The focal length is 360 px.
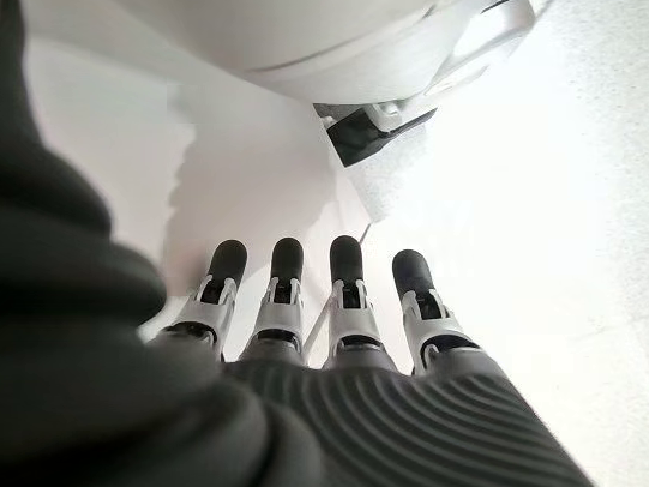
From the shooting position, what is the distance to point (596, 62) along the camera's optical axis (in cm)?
50.2

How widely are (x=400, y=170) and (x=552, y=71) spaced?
0.229 m

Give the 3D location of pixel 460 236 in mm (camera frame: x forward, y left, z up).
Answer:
(594, -215, 9)

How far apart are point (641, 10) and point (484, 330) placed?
471mm

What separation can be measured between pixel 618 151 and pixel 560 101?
0.331ft

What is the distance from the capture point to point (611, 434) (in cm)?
58.6

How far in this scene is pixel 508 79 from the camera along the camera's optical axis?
532 mm

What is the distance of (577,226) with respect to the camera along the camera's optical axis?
0.549 m

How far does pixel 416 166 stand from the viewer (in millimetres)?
588

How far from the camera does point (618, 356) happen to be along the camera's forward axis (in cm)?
56.4

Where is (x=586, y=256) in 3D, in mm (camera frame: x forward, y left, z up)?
(553, -377, -20)

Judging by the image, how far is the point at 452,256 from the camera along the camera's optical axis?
1.979ft

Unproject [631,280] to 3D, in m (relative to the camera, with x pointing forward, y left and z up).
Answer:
(0.541, -0.433, -0.053)

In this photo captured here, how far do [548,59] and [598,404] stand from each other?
520 mm

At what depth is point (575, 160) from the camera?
20.97 inches

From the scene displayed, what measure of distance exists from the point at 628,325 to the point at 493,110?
369 mm

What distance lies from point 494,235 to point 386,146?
0.217 m

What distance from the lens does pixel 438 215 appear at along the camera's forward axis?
0.596 m
